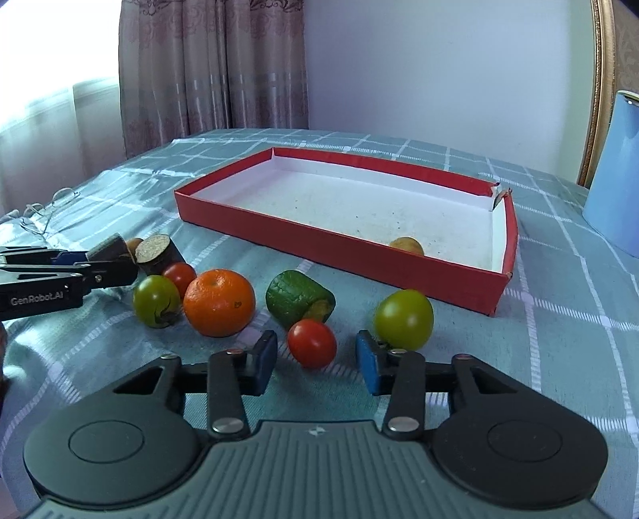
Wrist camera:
The green tomato at pixel (403, 319) and the red tray at pixel (332, 240): which one is nearer to the camera? Answer in a sentence. I'd say the green tomato.
I want to know how far the point at (509, 346) is from the camera. Measure in cm. Round it. Tell me briefly. Estimated at 16 centimeters.
Now determine: the green cucumber chunk at pixel (298, 304) or the red tomato at pixel (312, 342), which is farther from the camera? Answer in a sentence. The green cucumber chunk is further away.
The point at (465, 75) or the orange at pixel (219, 302): which one is farther away from the camera? Answer in a sentence. The point at (465, 75) is the farther one.
